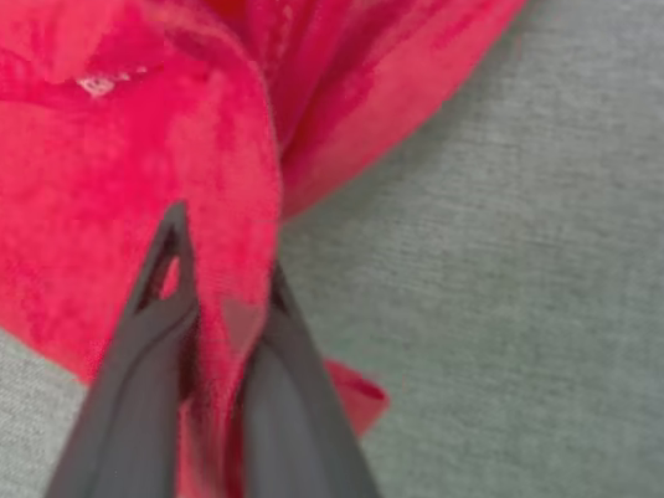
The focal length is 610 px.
### What's the camera depth reading for point [407, 122], in cm? Round it.
about 13 cm

### Is the camera closer to point [313, 386] than to point [71, 163]? Write 1 for yes and 0 for no.
1

### Estimate the distance from the camera to point [121, 128]. (in cm) Round it.
about 13 cm

### Report the depth value at point [523, 46]. (in cm) Round it.
about 14 cm

### How far apart are point [121, 128] and point [407, 122] in real space, point to point, in cm? Round it.
about 6 cm

### Estimate the real-world distance between point [71, 163] and point [397, 245]. (in cm) Round it.
about 8 cm

### How much distance lies between point [629, 422] and point [313, 386], point to point, in cm? Round it.
about 9 cm

### In this picture, how far from the camera is point [397, 245], in cm? Round it.
about 14 cm

